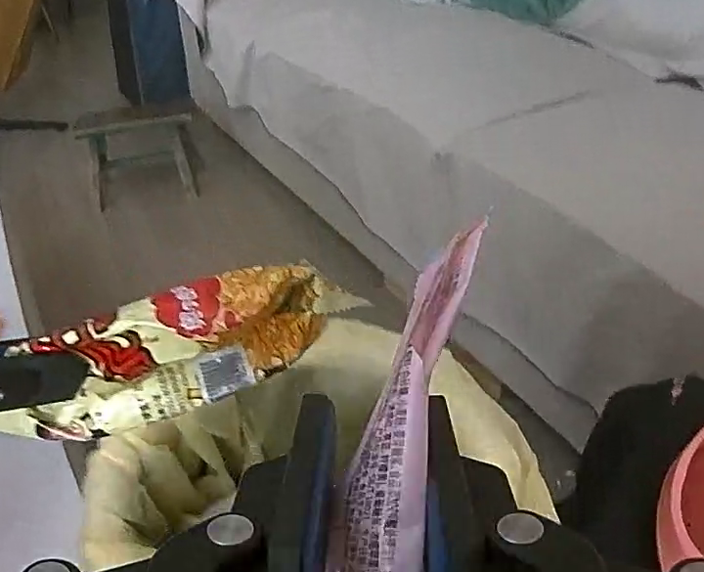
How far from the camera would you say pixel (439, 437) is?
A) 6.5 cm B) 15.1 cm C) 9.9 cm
C) 9.9 cm
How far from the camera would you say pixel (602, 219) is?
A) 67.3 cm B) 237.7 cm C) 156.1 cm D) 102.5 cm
A) 67.3 cm
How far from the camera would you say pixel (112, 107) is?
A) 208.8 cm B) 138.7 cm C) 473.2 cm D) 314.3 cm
A) 208.8 cm
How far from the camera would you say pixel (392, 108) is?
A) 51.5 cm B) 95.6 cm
B) 95.6 cm
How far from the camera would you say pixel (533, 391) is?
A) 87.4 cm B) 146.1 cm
A) 87.4 cm
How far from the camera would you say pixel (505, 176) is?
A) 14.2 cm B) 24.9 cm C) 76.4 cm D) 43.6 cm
C) 76.4 cm
